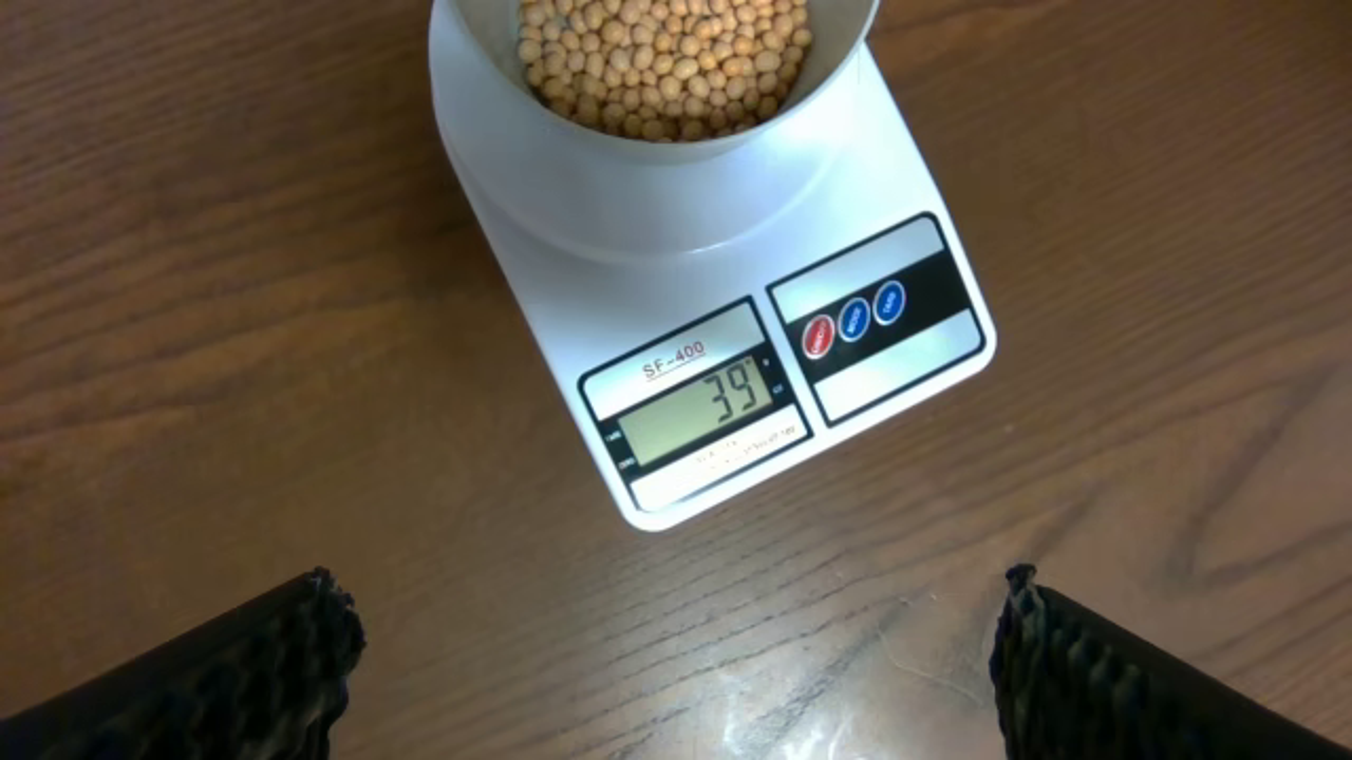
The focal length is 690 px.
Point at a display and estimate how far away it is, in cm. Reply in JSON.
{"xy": [725, 397], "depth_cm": 24.1}
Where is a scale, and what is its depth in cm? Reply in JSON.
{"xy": [744, 283], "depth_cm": 23.9}
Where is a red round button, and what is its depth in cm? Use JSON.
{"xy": [818, 334], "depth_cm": 24.4}
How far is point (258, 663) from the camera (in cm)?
7.8
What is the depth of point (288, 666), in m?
0.083
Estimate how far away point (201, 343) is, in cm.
24.7
